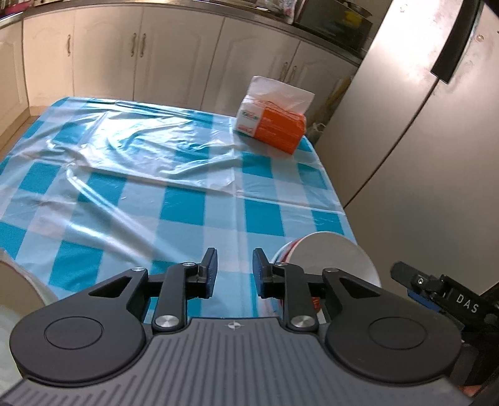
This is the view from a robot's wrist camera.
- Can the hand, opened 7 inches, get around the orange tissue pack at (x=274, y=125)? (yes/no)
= yes
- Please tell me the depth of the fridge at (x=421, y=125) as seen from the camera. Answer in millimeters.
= 453
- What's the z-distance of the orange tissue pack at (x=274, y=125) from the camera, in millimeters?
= 374
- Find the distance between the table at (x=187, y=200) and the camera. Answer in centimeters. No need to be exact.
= 27
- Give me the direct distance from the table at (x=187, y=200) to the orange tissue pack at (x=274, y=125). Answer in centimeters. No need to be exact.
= 20
